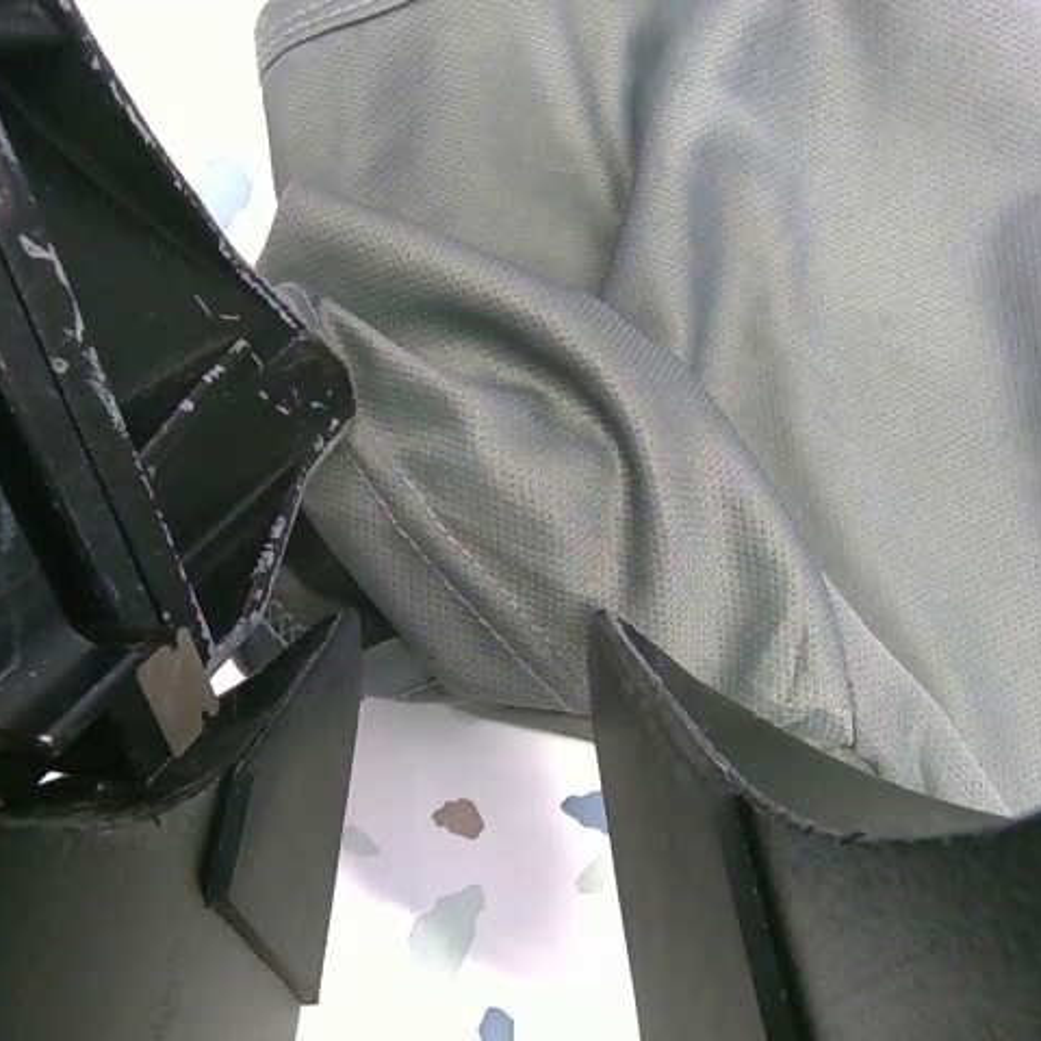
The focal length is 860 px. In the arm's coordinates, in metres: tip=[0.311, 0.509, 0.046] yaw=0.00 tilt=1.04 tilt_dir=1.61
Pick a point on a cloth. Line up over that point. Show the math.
Cloth: pixel (738, 313)
Where the gripper would land: (475, 638)
Error right in the image ≈ 0.054 m
Error up in the image ≈ 0.068 m
Image right, in the arm's axes = (cos(yaw), sin(yaw)) = (cos(0.00), sin(0.00)) = (1.000, 0.000)
Image up, in the arm's axes = (-sin(yaw), cos(yaw)) = (0.000, 1.000)
Move = error right * image right + error up * image up = 0.054 * (1.000, 0.000) + 0.068 * (0.000, 1.000) = (0.054, 0.068) m
Goal = tip + move = (0.311, 0.509) + (0.054, 0.068) = (0.365, 0.577) m
Distance to move = sqrt(0.054^2 + 0.068^2) = 0.087 m
Already lined up (within 0.02 m)? 0.087 >= 0.02, so no
